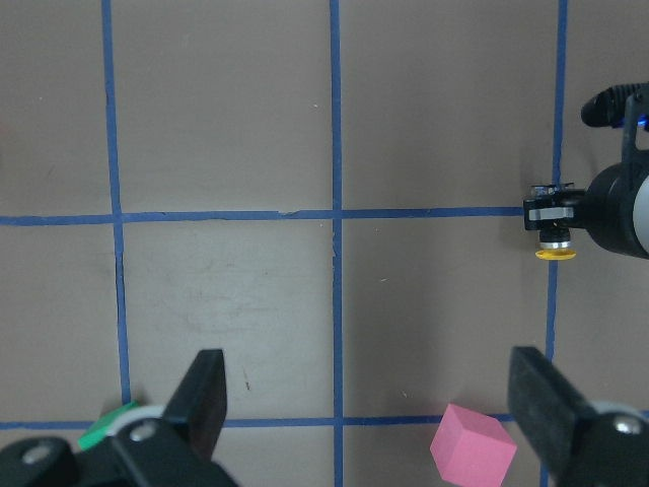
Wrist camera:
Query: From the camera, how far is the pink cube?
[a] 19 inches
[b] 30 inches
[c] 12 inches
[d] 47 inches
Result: [a] 19 inches
